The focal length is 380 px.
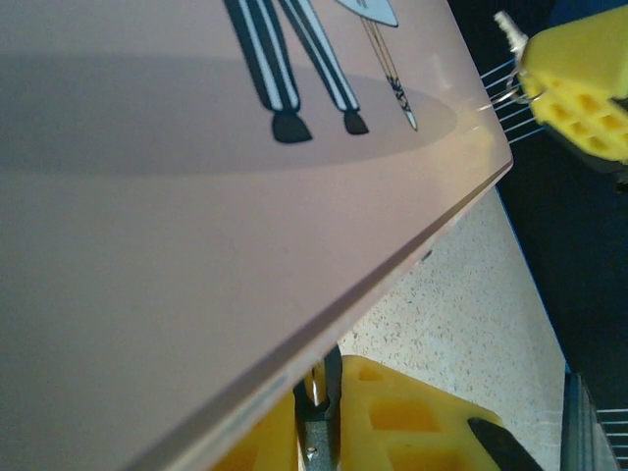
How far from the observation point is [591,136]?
163mm

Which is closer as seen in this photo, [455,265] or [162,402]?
[162,402]

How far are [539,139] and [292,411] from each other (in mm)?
621

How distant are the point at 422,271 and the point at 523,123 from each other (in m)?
0.433

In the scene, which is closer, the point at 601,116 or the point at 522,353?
the point at 601,116

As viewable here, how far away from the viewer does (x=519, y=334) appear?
0.396 meters

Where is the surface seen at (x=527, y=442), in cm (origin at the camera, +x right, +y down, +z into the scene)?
(17.5, 17.0, 31.0)

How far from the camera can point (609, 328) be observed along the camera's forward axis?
54.4 cm

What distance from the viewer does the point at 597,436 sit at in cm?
52.4

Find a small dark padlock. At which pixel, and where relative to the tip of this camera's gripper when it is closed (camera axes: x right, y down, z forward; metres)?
(316, 420), offset (-0.001, -0.001, -0.026)

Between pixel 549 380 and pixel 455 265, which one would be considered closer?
pixel 455 265

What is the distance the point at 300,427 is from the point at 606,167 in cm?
18.5

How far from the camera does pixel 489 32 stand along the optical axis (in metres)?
0.571

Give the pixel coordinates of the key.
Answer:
(507, 26)

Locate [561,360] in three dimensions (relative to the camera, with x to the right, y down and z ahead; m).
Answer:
(0.335, 0.170, 0.511)

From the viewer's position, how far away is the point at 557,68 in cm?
14.6

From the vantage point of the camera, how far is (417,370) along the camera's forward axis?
213mm

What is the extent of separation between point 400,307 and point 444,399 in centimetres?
15.6

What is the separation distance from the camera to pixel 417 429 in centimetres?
7.1
